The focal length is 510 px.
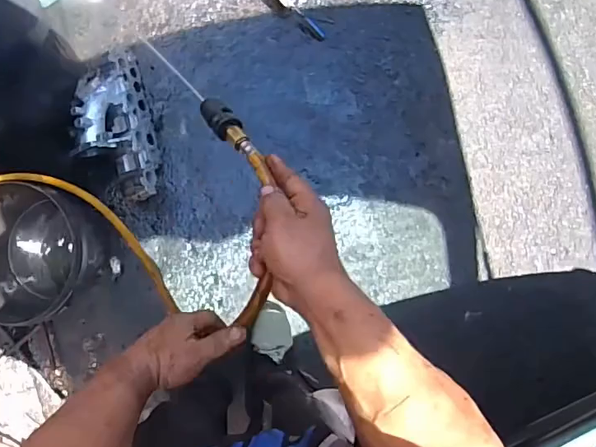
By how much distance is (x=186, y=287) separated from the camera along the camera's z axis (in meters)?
1.301

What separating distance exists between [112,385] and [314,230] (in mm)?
233

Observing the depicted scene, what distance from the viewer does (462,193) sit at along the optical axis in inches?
56.95

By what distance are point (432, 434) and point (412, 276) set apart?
104.7 centimetres

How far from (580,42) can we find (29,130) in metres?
1.794

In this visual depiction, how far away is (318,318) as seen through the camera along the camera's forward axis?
16.89 inches

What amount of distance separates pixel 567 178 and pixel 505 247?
357 mm

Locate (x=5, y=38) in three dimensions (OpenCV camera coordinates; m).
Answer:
(-0.491, -0.367, 0.767)

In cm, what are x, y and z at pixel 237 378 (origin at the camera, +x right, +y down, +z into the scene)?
(-15.0, 38.9, 123.2)

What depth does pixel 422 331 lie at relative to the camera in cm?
140.6

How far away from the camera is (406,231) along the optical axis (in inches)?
54.33

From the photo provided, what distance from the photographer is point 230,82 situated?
4.524 ft

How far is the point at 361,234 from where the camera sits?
1371mm

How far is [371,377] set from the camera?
0.396 meters

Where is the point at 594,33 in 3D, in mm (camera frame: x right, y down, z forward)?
(1167, -778, 1608)

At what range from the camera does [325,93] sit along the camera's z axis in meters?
1.396
